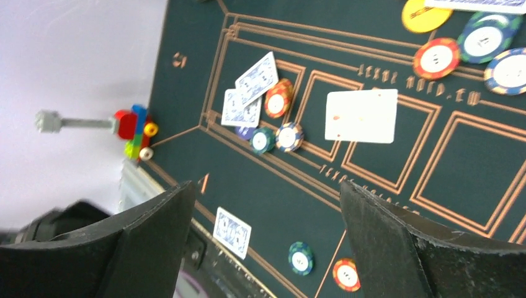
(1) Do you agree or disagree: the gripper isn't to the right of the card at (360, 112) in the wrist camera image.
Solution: agree
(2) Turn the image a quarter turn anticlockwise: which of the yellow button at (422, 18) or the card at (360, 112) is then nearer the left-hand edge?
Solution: the yellow button
